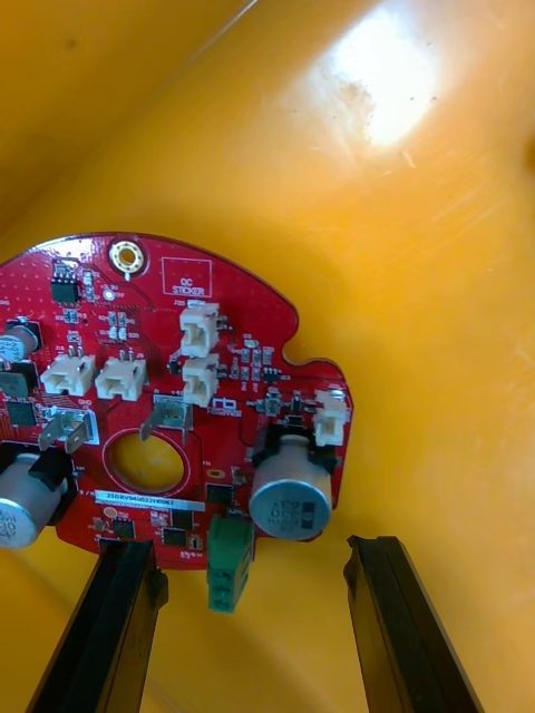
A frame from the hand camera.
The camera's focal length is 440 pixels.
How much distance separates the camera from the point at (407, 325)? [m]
around 0.098 m
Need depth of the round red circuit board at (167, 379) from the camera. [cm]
around 9.3 cm
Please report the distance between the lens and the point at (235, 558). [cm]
around 10.0 cm
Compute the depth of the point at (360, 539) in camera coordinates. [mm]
around 98 mm
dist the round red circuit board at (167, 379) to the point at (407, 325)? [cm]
around 5.4 cm
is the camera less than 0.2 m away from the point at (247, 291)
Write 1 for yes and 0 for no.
1
